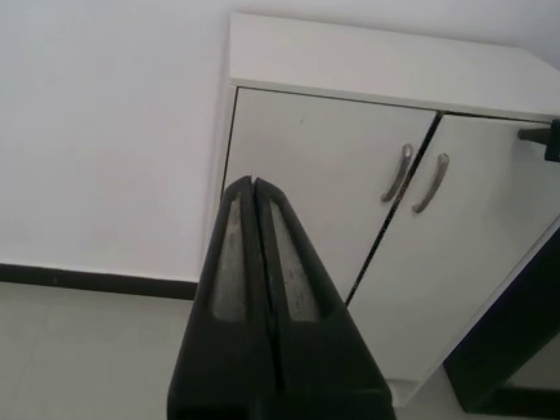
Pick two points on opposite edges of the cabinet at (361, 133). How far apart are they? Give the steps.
Actual span ≈ 50.0 cm
Edges: (232, 22), (518, 268)
Apparent span = √((518 - 232)² + (268 - 22)²) = 377 px
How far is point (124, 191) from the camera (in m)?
0.785
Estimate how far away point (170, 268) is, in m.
0.915
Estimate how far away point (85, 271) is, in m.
0.923
